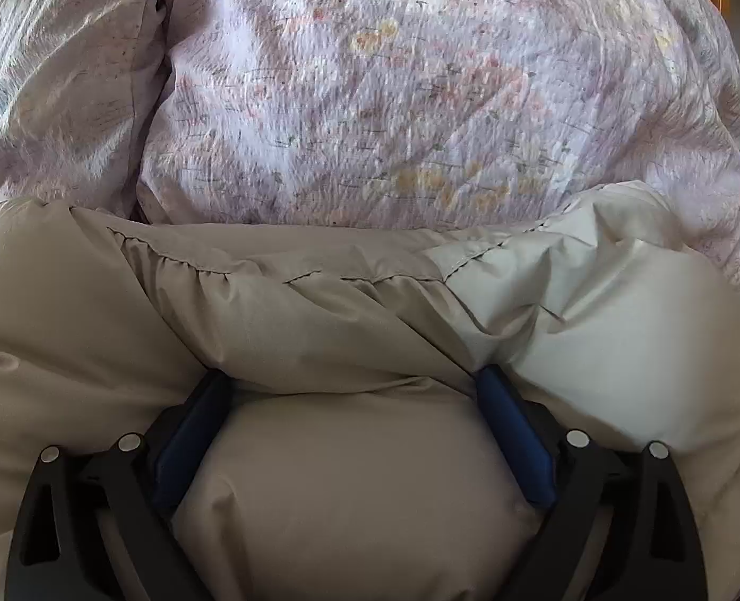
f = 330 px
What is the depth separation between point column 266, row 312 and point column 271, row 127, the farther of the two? About 28 millimetres
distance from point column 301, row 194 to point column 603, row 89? About 145 millimetres
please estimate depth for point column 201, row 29 About 107 millimetres
